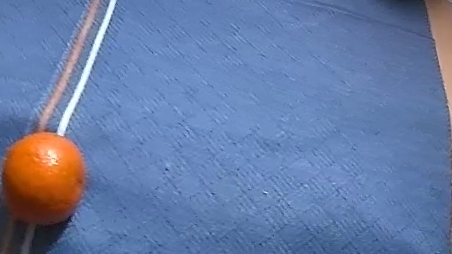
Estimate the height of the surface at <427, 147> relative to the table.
0.0 cm
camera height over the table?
16.3 cm
